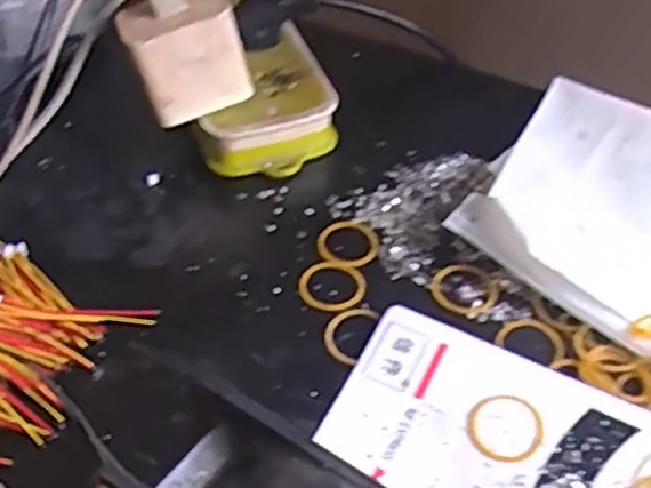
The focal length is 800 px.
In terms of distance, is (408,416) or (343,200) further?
(343,200)

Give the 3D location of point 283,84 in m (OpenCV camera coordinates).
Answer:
(-0.023, -0.088, 0.444)

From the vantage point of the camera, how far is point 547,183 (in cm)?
40.6

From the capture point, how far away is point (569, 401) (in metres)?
0.343

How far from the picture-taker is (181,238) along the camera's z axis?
16.03 inches

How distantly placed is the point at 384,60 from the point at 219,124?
0.142 metres

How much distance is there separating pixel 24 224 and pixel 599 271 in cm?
28.8

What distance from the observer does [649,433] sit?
1.098ft

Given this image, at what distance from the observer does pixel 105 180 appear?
1.395ft

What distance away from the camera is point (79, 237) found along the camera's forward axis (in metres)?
0.411

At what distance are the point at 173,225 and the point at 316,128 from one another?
0.307 feet

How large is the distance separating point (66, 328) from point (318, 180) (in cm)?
15.1

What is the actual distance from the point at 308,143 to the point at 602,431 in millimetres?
211

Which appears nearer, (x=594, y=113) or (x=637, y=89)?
(x=594, y=113)

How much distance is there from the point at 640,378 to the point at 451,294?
0.306 ft

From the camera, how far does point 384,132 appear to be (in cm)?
46.1

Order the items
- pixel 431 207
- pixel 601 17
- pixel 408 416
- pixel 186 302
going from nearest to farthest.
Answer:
pixel 408 416 → pixel 186 302 → pixel 431 207 → pixel 601 17

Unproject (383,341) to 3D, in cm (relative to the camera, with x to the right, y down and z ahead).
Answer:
(2.6, 4.4, 36.3)

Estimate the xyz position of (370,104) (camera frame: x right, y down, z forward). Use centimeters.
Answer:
(2.7, -8.3, 47.8)

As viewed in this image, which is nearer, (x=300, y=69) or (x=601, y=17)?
(x=300, y=69)

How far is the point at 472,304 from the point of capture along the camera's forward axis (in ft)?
1.257

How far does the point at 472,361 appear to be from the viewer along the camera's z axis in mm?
357

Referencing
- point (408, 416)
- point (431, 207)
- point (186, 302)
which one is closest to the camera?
point (408, 416)
